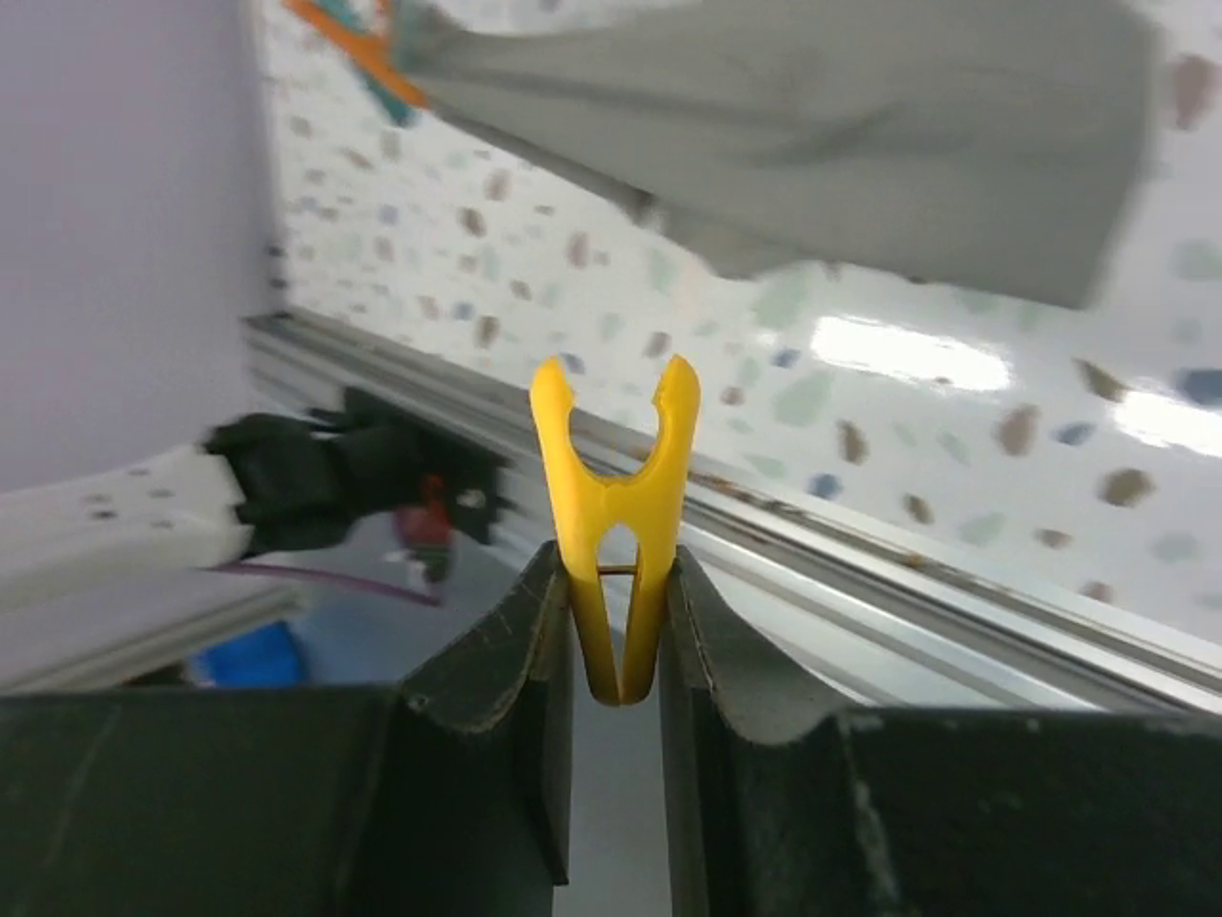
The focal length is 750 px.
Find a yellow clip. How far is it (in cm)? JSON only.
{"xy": [642, 501], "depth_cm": 12.0}
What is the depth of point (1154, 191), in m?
0.23
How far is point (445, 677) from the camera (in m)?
0.08
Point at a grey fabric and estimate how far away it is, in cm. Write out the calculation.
Pixel: (948, 142)
Edge pixels: (520, 153), (1142, 153)
Span in pixels = 1142 - 520 = 622 px
Physical span ≈ 21.2 cm
Distance = focal length * physical span / span in pixels = 750 * 21.2 / 622 = 25.6 cm
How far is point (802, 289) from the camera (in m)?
0.32
